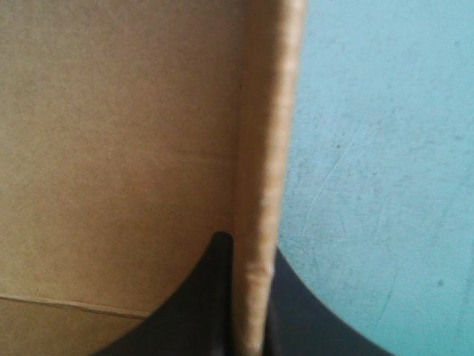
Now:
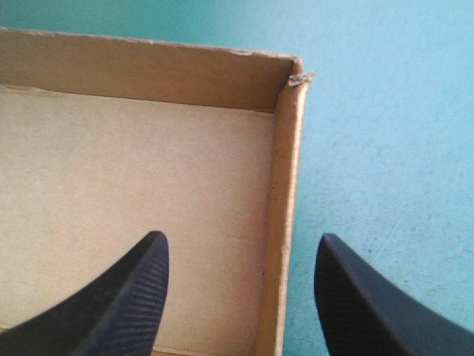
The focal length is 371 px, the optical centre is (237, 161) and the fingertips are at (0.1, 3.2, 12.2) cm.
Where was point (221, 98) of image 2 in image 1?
out of view
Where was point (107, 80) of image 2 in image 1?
out of view
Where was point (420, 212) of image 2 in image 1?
[384, 106]
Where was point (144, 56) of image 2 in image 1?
out of view
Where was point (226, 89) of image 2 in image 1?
out of view
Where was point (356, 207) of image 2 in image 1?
[323, 104]
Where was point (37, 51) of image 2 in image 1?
out of view
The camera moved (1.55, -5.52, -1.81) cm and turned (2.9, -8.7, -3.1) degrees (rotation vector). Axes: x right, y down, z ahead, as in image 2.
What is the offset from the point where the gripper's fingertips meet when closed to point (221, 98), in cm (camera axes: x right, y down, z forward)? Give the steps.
In image 1: out of view, so can't triangulate
Depth ≈ 25.7 cm
Right of the camera = (x − centre x) × depth / focal length = (221 − 237) × 25.7 / 371 = -1.1 cm
Down from the camera = (y − centre y) × depth / focal length = (98 − 161) × 25.7 / 371 = -4.4 cm
From the fingertips = (right, down, depth) − fingertips = (-1.1, -4.4, 25.7) − (0.1, 3.2, 12.2) = (-1.2, -7.6, 13.5) cm
Would the fingertips close on that exact spot? no
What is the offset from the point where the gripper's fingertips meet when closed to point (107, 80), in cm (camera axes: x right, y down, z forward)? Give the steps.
In image 1: out of view, so can't triangulate
Depth ≈ 24.5 cm
Right of the camera = (x − centre x) × depth / focal length = (107 − 237) × 24.5 / 371 = -8.6 cm
Down from the camera = (y − centre y) × depth / focal length = (80 − 161) × 24.5 / 371 = -5.3 cm
From the fingertips = (right, down, depth) − fingertips = (-8.6, -5.3, 24.5) − (0.1, 3.2, 12.2) = (-8.7, -8.5, 12.3) cm
Would the fingertips close on that exact spot? no
